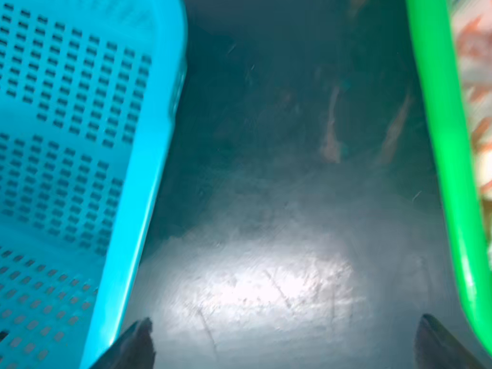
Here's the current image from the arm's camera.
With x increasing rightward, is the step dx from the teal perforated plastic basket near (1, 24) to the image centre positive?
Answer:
Yes
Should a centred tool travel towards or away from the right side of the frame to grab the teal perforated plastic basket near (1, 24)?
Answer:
Away from
